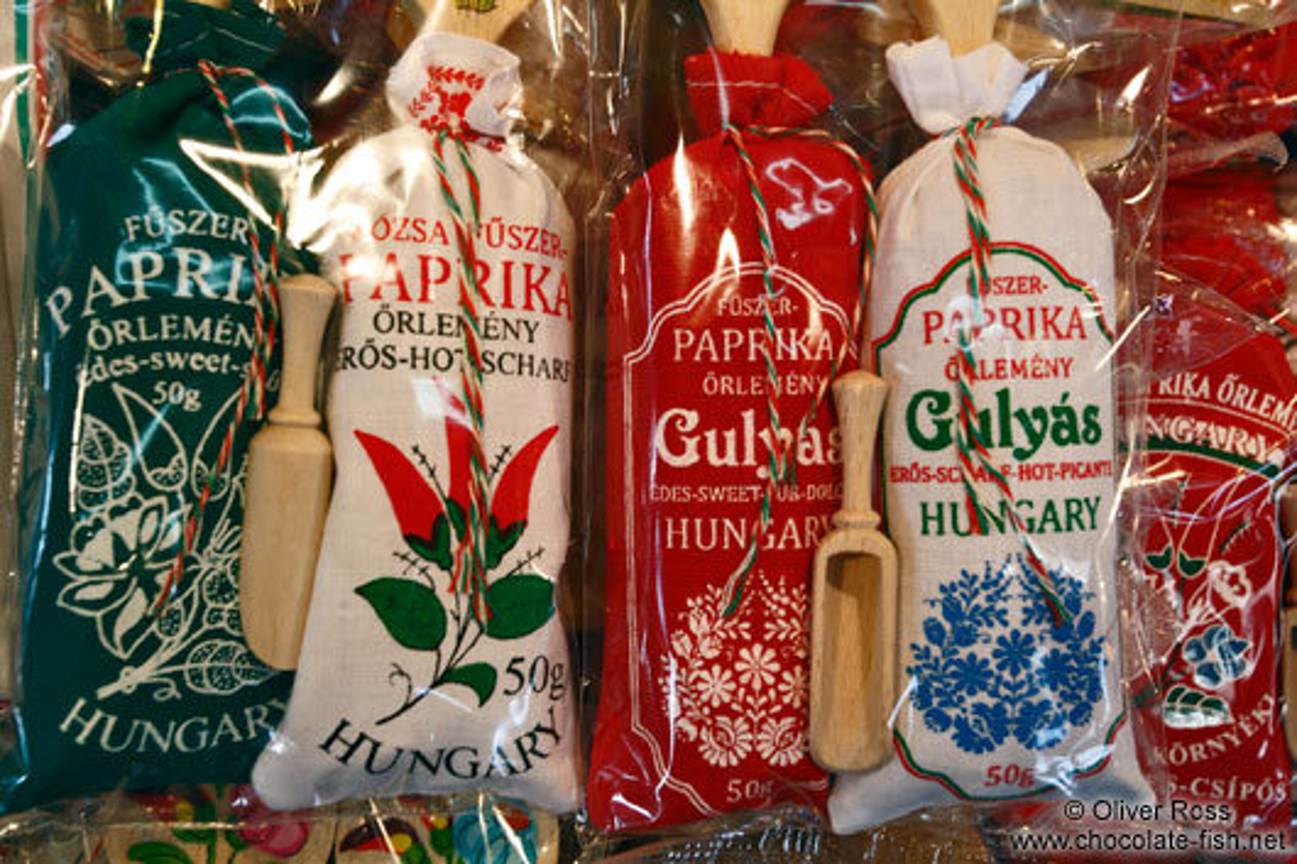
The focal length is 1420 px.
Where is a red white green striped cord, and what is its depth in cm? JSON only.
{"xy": [258, 316], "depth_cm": 26.7}
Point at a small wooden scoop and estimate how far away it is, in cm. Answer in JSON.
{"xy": [855, 603], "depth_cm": 27.8}
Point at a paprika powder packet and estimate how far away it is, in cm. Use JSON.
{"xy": [992, 458], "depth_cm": 27.1}
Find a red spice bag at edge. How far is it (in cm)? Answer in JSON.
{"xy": [713, 449], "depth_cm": 27.5}
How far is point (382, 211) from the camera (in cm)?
27.3
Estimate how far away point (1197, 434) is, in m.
0.31
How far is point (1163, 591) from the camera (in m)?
0.30
